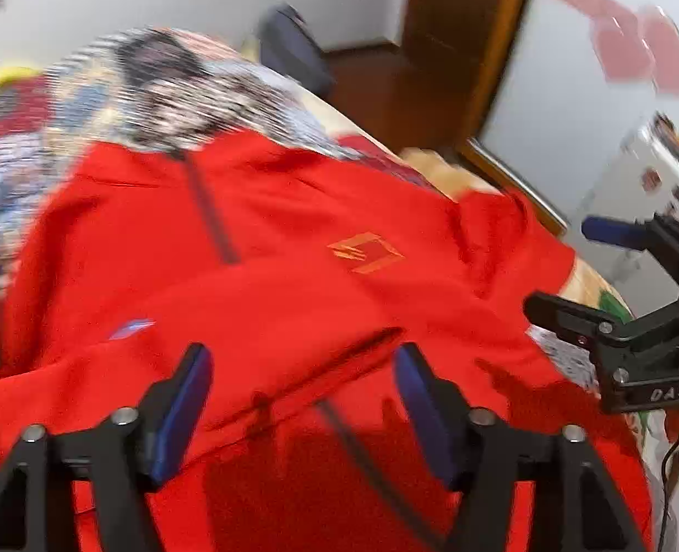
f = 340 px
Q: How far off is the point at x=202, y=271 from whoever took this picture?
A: 25.1 centimetres.
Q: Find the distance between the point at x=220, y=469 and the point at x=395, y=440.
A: 10.8 centimetres.
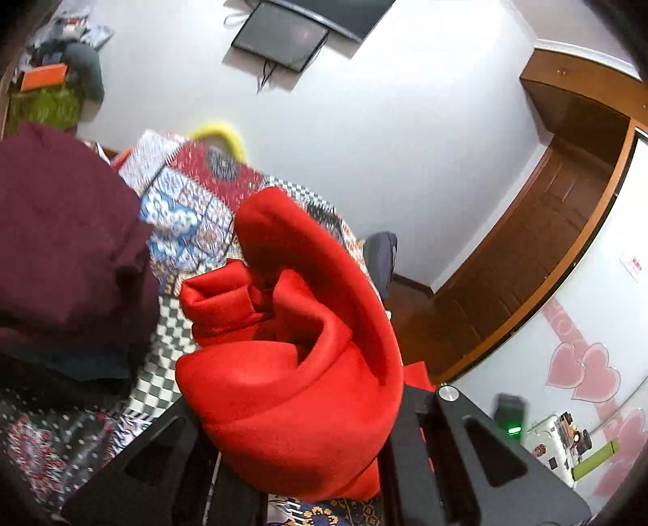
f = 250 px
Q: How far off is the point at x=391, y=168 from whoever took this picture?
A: 143.3 centimetres.
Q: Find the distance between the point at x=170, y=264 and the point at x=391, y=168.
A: 139.0 centimetres.
